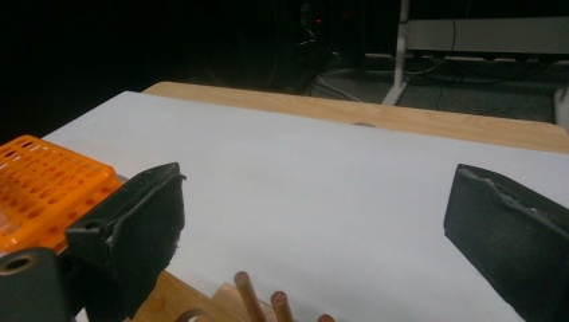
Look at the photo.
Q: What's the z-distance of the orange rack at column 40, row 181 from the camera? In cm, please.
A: 34.8 cm.
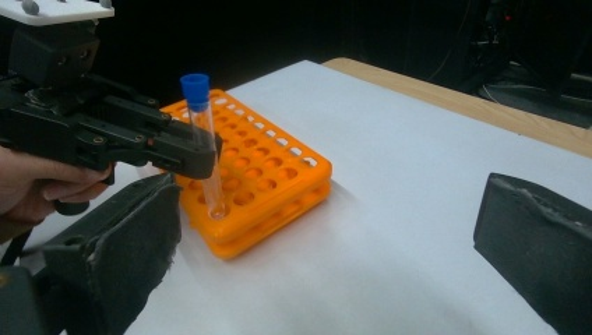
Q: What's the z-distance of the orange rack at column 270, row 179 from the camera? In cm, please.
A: 26.4 cm.
